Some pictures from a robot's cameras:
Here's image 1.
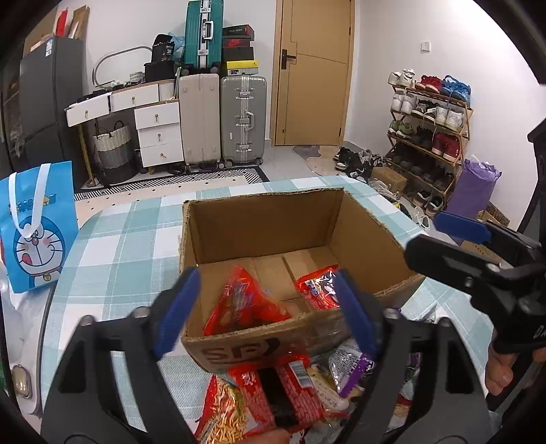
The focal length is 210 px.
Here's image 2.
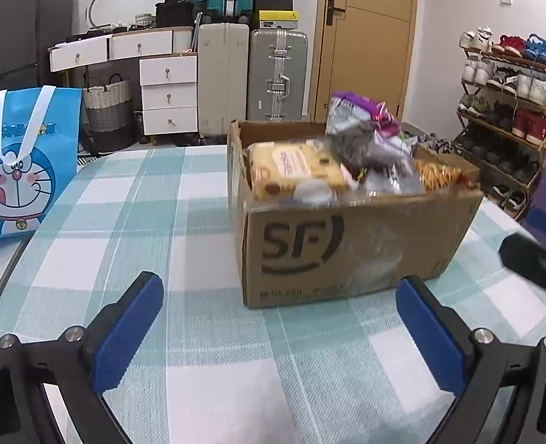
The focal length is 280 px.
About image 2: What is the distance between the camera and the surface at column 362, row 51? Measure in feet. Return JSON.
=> {"estimate_ft": 9.1}
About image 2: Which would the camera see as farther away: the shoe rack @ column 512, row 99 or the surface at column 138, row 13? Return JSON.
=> {"estimate": "surface at column 138, row 13"}
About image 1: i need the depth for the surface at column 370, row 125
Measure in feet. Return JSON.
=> {"estimate_ft": 9.3}
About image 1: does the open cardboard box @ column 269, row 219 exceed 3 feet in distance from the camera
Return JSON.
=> {"estimate": false}
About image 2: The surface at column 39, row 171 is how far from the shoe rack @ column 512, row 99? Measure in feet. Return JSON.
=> {"estimate_ft": 10.5}
